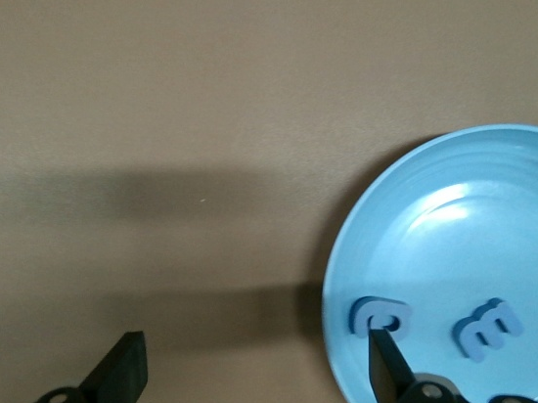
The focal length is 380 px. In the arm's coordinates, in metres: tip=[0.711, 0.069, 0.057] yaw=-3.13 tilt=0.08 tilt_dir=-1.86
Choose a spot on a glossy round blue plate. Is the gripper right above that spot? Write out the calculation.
Glossy round blue plate: pixel (479, 217)
Spot straight below the gripper: (261, 295)
Offset right in the image ≈ 0.130 m
Offset up in the image ≈ 0.044 m
Image right, in the arm's axes = (cos(yaw), sin(yaw)) = (cos(-3.13), sin(-3.13)) = (-1.000, -0.012)
Image up, in the arm's axes = (-sin(yaw), cos(yaw)) = (0.012, -1.000)
Move = offset right × image right + offset up × image up = 0.130 × (-1.000, -0.012) + 0.044 × (0.012, -1.000) = (-0.129, -0.046) m
Target = tip + move = (0.711, 0.069) + (-0.129, -0.046) = (0.582, 0.023) m
Distance to move = √((-0.129)² + (-0.046)²) = 0.137 m
Lined up (within 0.02 m)? 0.137 ≥ 0.02, so no
